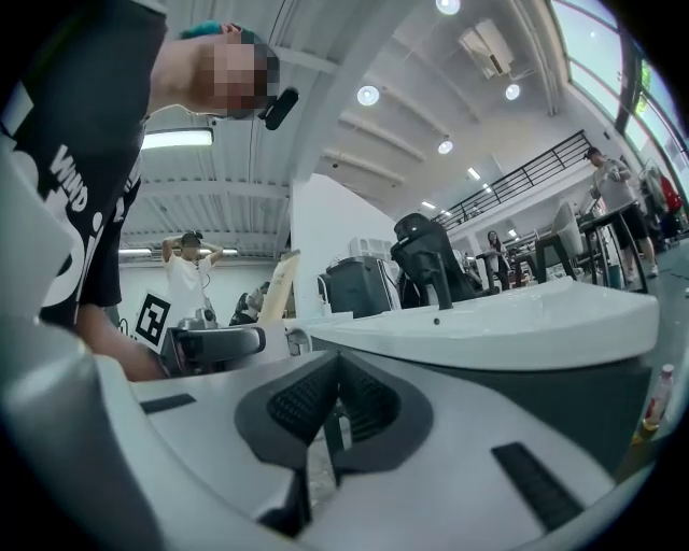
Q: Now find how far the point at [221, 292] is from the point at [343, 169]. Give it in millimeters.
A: 5898 millimeters
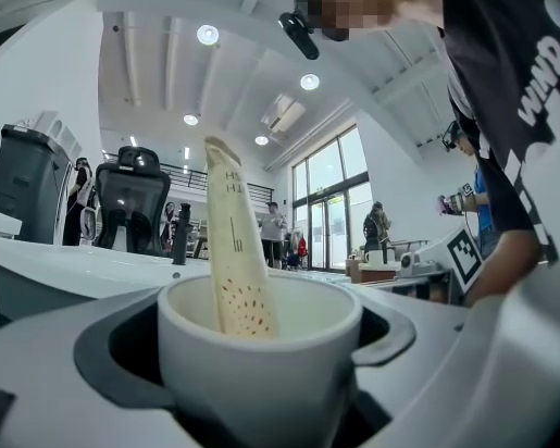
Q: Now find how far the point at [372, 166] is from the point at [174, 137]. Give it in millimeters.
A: 7127 millimeters
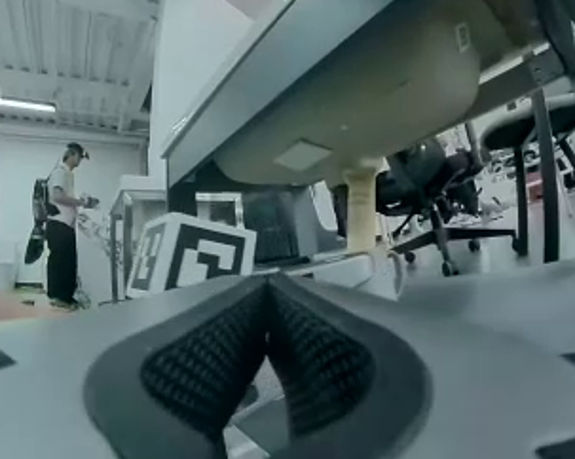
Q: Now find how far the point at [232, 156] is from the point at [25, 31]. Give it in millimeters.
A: 3590 millimeters
